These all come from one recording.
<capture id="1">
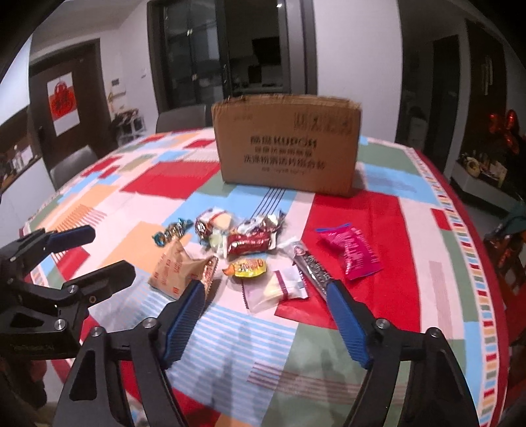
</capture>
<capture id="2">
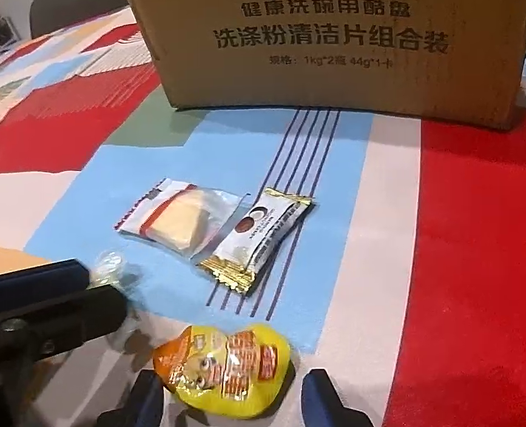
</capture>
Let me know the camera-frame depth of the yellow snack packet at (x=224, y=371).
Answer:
Approx. 113 millimetres
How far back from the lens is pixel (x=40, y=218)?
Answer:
Approx. 217 millimetres
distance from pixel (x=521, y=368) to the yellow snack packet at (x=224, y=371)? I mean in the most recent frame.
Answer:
Approx. 112 millimetres
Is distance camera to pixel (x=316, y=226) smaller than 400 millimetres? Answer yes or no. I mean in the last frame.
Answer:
Yes
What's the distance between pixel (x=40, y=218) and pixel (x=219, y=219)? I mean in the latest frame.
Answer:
Approx. 133 millimetres
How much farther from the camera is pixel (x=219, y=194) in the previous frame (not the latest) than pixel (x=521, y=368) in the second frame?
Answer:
244 millimetres
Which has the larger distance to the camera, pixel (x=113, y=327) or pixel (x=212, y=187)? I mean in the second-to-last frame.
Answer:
Pixel (x=212, y=187)
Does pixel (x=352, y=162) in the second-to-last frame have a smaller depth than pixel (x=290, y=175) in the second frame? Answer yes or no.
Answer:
No
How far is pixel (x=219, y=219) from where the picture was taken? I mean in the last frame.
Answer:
Approx. 176 millimetres
